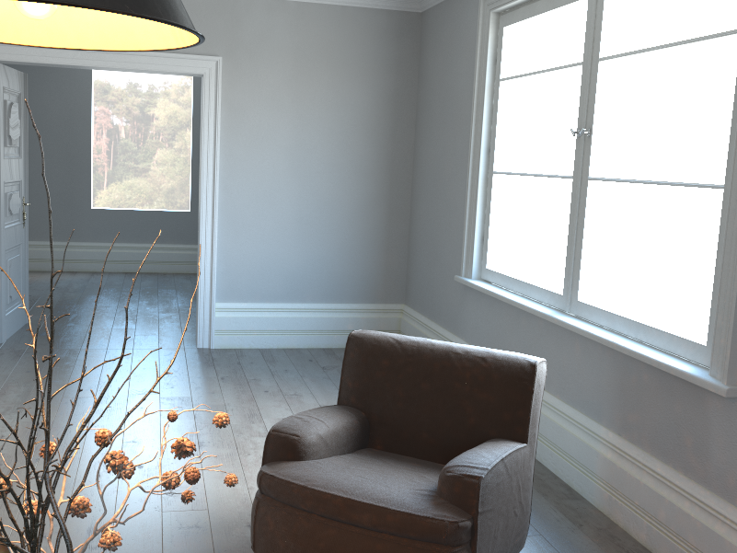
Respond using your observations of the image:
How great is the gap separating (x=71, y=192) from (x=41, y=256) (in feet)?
2.75

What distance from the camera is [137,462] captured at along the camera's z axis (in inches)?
154

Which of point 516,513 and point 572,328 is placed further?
point 572,328

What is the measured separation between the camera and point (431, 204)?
606 centimetres

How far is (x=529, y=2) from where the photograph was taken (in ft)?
15.3

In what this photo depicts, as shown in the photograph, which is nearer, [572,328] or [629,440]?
[629,440]

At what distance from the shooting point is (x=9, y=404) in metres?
4.65

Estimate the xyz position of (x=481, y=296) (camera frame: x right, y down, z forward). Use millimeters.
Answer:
(704, 126, 5114)

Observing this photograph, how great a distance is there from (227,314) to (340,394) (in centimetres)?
311

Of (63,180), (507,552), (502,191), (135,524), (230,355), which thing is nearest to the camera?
(507,552)

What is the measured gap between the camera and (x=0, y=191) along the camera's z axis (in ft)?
19.4

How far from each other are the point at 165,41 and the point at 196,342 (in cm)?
513

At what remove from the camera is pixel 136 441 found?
13.7 ft

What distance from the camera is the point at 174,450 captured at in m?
1.39

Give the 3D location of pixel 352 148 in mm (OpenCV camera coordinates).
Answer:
(-123, -998, 6359)

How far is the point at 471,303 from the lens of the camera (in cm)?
528

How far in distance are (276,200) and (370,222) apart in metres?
0.77

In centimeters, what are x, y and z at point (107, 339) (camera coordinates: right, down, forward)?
(-206, 50, 636)

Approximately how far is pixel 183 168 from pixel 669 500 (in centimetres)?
1018

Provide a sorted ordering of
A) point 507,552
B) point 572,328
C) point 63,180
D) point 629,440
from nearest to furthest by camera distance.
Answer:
point 507,552, point 629,440, point 572,328, point 63,180

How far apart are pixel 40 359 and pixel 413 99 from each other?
340 centimetres

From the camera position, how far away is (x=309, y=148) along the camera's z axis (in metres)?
6.27

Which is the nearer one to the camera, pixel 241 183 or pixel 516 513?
pixel 516 513
